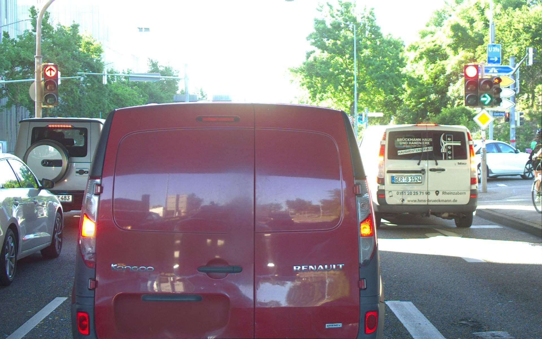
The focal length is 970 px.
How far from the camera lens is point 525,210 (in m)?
19.7

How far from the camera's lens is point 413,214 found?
16.4 meters

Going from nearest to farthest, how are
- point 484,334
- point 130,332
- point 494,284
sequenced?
1. point 130,332
2. point 484,334
3. point 494,284

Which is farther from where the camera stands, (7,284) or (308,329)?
(7,284)

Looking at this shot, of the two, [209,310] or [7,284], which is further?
[7,284]

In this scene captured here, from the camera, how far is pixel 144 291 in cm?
508

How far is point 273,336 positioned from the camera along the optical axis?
16.6 ft

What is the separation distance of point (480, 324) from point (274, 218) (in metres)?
4.02

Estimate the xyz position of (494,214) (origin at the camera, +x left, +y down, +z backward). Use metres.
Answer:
(-4.61, 0.98, -19.82)

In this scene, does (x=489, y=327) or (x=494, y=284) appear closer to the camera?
(x=489, y=327)

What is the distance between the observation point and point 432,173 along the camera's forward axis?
16.3 metres

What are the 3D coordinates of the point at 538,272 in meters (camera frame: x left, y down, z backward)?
(-3.27, 1.28, -11.74)

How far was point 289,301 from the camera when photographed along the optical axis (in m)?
5.09

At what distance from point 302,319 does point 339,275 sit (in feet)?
0.98

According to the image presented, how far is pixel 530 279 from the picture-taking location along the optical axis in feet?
36.6

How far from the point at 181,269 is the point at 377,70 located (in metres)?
67.7

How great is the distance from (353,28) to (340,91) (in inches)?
195

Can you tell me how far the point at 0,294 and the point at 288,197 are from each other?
18.4 feet

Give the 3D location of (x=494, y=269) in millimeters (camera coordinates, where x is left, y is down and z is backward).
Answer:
(-2797, 1275, -12035)

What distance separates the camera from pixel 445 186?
1639 cm

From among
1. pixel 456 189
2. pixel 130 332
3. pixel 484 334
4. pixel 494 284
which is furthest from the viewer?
pixel 456 189

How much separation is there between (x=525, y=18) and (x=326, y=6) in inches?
600

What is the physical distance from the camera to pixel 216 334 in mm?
5073
